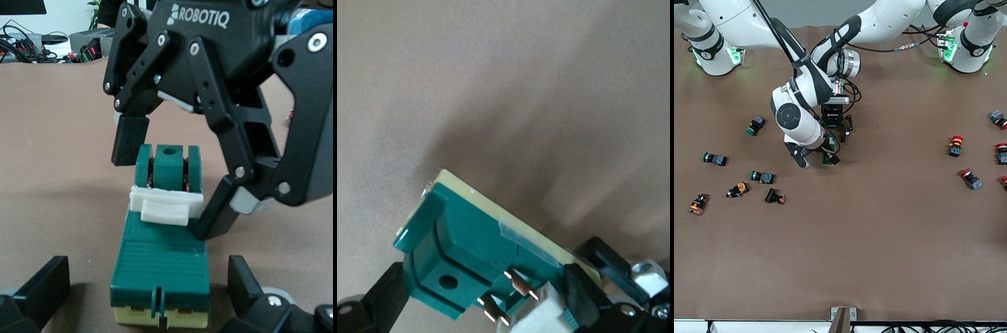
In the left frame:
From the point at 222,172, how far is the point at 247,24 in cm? around 15.6 cm
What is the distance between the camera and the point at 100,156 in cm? around 27.3 cm
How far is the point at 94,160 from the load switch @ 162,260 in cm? around 16.5 cm
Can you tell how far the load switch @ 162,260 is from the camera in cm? around 12.5 cm
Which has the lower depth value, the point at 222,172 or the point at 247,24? the point at 247,24
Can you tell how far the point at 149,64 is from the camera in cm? around 14.5 cm
